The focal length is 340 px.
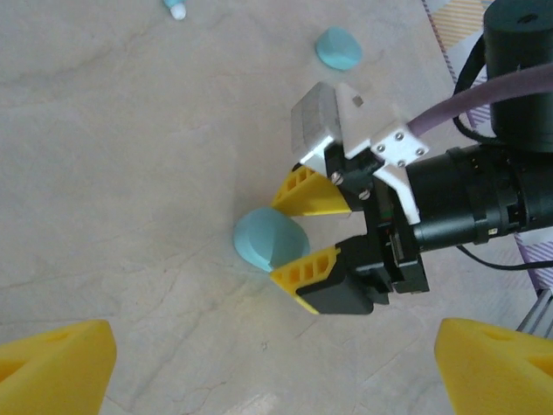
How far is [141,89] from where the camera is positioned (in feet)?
0.79

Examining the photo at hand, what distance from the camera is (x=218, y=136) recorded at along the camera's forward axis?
27.3 cm

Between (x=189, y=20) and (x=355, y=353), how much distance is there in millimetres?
319

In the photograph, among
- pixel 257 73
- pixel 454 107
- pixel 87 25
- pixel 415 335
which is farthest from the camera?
pixel 415 335

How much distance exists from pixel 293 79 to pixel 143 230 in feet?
0.74

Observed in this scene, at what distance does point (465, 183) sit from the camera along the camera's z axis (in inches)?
7.43

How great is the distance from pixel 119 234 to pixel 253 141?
13.8cm

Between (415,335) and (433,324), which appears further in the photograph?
(433,324)

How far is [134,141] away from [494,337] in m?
0.22

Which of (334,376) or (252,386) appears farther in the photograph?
(334,376)

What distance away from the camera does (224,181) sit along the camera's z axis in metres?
0.26

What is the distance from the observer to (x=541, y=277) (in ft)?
2.22

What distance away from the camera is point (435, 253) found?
433 mm

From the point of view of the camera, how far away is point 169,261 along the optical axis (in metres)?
0.22

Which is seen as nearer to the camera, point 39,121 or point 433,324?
point 39,121

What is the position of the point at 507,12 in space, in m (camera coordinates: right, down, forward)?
(0.098, -0.083, 0.146)

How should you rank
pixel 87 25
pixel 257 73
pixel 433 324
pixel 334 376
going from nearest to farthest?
pixel 87 25 → pixel 334 376 → pixel 257 73 → pixel 433 324

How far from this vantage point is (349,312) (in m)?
0.22

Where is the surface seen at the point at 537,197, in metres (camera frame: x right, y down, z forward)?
(0.134, -0.005, 0.176)

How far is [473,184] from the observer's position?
0.614ft

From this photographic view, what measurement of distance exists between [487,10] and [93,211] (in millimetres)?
226

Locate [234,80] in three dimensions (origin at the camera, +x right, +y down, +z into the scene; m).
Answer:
(-0.037, -0.111, 0.301)

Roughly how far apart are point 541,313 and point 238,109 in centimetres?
65.0
